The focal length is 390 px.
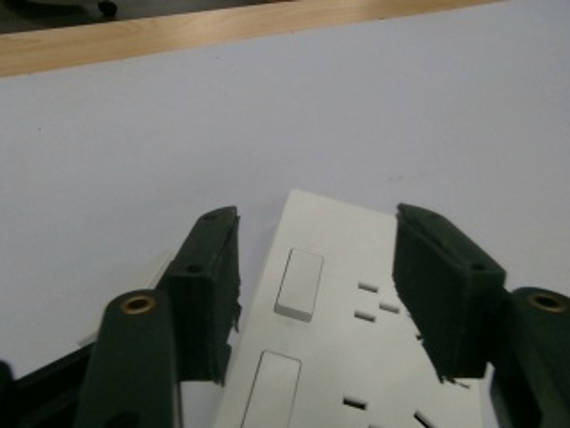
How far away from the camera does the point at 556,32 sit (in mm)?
415

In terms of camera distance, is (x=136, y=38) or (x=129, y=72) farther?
(x=136, y=38)

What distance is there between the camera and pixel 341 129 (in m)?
0.253

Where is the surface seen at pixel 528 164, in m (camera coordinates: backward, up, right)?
(-0.259, 0.033, 0.162)

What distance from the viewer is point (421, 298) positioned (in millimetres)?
88

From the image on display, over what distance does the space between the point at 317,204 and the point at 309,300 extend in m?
0.050

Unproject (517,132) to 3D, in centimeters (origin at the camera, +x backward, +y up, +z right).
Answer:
(-28.2, 5.9, 16.9)

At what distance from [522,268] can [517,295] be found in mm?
156

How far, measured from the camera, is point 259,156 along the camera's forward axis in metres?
0.225

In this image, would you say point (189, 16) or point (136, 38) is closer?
point (136, 38)

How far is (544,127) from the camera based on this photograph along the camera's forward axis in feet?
0.957

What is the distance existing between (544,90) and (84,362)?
1.280 ft

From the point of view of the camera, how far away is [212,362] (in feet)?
0.247

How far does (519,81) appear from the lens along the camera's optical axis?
1.091ft

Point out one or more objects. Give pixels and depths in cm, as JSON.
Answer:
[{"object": "power strip", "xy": [328, 312], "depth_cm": 14.3}]

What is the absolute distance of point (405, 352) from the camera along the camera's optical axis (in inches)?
5.44

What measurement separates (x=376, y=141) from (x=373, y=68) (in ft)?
0.302

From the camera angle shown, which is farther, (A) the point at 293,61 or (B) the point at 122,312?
(A) the point at 293,61
